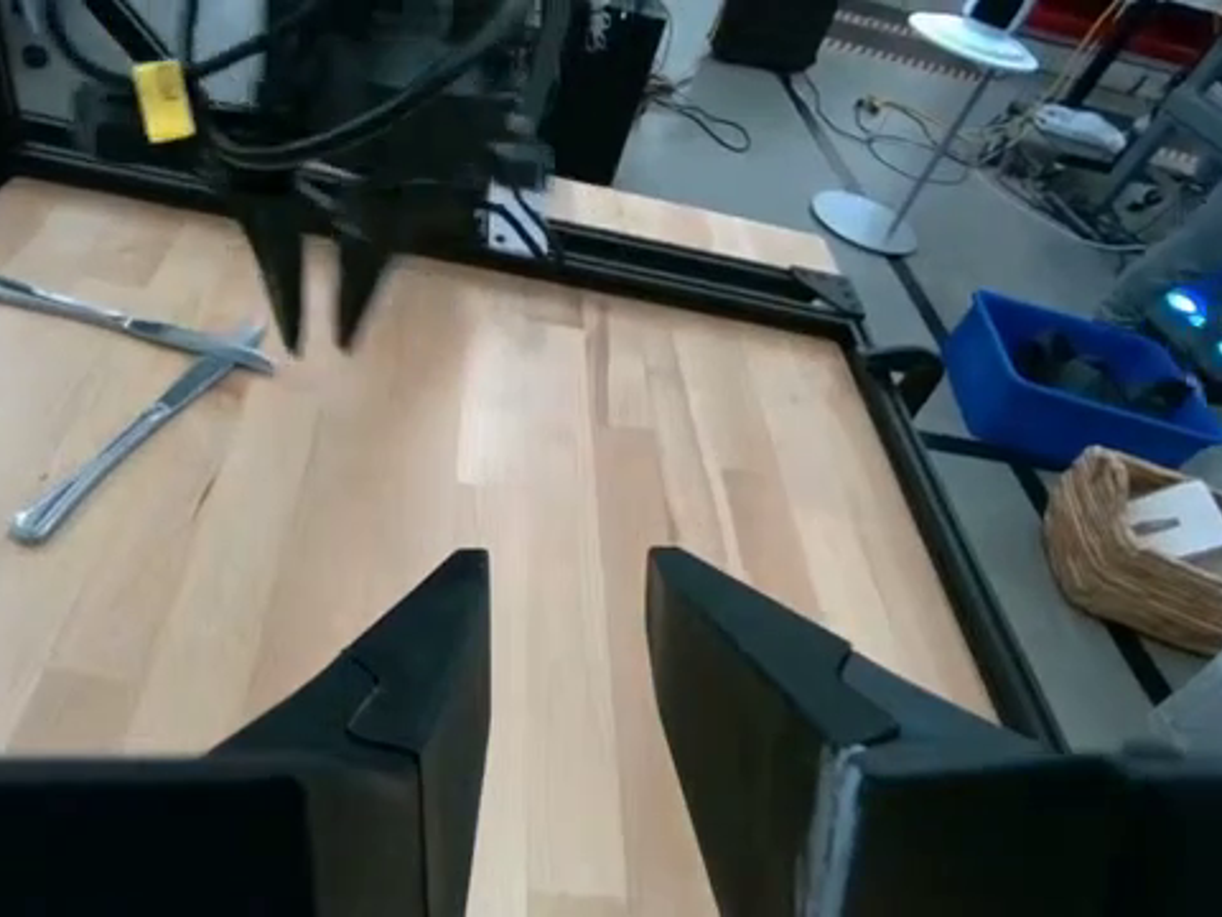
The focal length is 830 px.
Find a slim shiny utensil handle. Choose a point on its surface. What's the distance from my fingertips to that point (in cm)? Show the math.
Where the fingertips would meet: pixel (571, 594), depth ~ 10.9 cm
Slim shiny utensil handle: pixel (39, 520), depth ~ 43.7 cm
Ahead = object depth - fingertip depth = 43.7 - 10.9 = 32.8 cm
Right of the fingertips ~ -25.0 cm
Down from the fingertips ~ 1.8 cm
Straight-line distance = sqrt(ahead**2 + right**2 + down**2) = sqrt(32.8**2 + (-25.0)**2 + 1.8**2) = 41.3 cm
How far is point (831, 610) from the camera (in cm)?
51.7
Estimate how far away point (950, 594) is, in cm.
54.6
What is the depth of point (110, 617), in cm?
41.2
